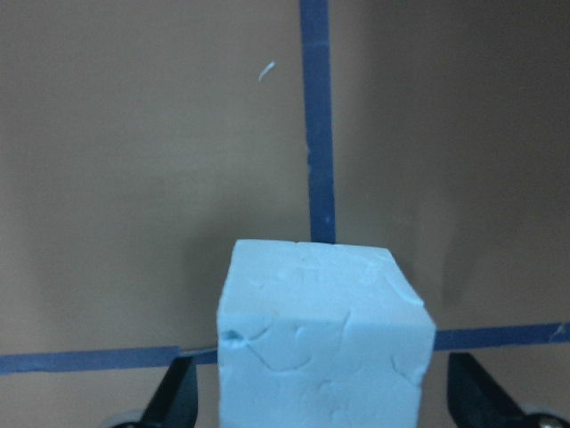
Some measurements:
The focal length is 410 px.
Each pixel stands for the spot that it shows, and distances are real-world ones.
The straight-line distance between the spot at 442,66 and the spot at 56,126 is 14.3 centimeters.
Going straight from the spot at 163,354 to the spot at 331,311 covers 10.1 centimeters.
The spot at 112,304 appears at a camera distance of 17.5 centimeters.
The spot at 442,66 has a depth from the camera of 14.9 centimeters.
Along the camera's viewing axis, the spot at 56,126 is 15.4 centimeters out.
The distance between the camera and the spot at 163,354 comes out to 18.2 centimeters.
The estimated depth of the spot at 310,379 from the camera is 11.4 centimeters.
